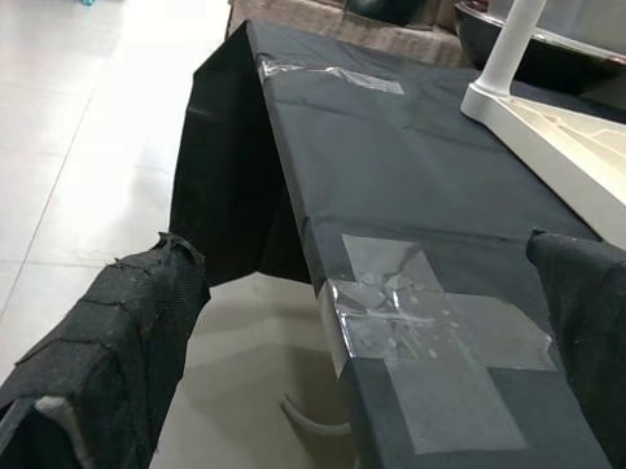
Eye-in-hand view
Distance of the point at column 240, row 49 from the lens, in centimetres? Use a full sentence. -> The point at column 240, row 49 sits 79.8 cm from the camera.
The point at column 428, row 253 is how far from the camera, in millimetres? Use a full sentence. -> The point at column 428, row 253 lies at roughly 347 mm from the camera.
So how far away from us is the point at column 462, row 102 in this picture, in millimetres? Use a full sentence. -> The camera is separated from the point at column 462, row 102 by 657 mm.
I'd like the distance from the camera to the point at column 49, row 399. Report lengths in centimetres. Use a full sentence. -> The point at column 49, row 399 has a depth from the camera of 6.2 cm.
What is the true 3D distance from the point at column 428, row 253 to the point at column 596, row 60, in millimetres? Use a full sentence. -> The vector from the point at column 428, row 253 to the point at column 596, row 60 has a length of 785 mm.
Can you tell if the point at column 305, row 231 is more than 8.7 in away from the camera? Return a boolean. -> True
